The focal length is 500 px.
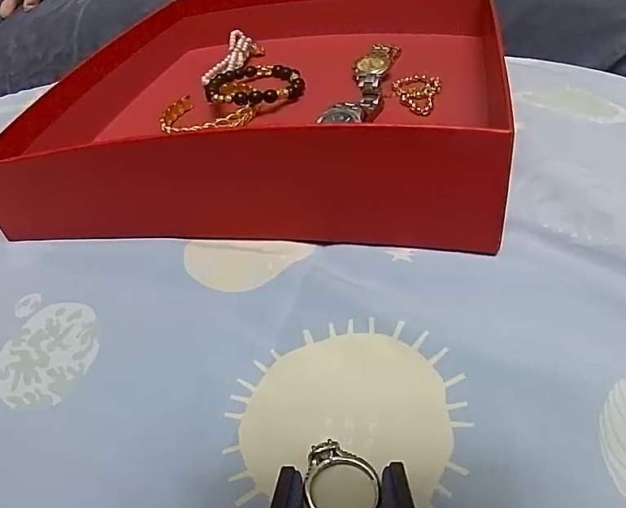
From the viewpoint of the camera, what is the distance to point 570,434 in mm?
119

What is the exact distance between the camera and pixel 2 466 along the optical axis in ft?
0.45

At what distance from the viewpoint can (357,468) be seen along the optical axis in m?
0.12

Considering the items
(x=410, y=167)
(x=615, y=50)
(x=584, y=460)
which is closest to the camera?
(x=584, y=460)

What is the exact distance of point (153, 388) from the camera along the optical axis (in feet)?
0.50

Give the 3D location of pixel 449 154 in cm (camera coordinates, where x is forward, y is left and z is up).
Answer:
(14.7, -4.0, 3.1)

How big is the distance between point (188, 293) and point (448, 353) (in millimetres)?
95

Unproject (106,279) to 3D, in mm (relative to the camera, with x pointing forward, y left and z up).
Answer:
(195, 85, -8)

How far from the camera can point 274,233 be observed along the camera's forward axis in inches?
7.47

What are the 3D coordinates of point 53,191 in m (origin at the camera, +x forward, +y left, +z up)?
(0.199, 0.114, 0.032)

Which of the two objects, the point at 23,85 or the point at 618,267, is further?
the point at 23,85

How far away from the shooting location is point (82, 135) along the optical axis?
0.29 meters

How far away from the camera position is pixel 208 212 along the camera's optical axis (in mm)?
190

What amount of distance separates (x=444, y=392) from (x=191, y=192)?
11.4 cm

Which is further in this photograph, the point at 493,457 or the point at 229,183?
the point at 229,183

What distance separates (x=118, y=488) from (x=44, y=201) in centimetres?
13.7

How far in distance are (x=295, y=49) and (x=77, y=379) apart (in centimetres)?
27.6

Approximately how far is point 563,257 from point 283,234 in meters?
0.10

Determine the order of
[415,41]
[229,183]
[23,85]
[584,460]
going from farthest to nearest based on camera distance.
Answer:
[23,85], [415,41], [229,183], [584,460]

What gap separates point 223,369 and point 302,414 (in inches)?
1.23

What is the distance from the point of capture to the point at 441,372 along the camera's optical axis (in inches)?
5.54

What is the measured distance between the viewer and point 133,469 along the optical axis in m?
0.13

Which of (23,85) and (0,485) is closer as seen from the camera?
(0,485)
